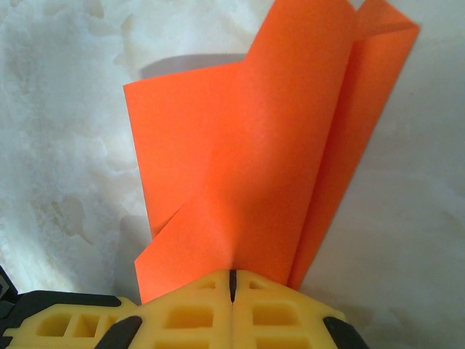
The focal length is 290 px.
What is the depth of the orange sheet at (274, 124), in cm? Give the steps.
Real size ~ 7.1 cm
Opposite edges: (268, 14), (285, 283)
Size in pixels = sqrt((285 - 268)**2 + (283 - 14)**2) = 270 px
Distance from the camera = focal length * real size / size in pixels = 290 * 7.1 / 270 = 7.6 cm
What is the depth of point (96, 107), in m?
0.124
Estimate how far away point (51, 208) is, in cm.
17.6
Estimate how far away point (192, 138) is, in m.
0.090
